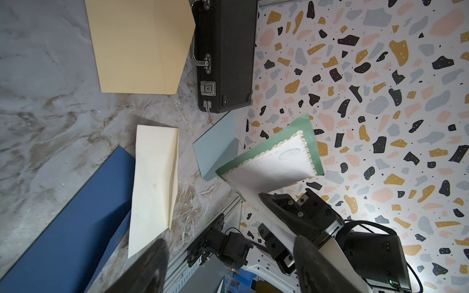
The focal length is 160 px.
Suppose someone nudged the envelope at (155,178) closer to the gripper. In the camera's view, would it shift right or left? right
If I tell the robot to shift its gripper rightward in the camera frame, will that help it reach the envelope? no
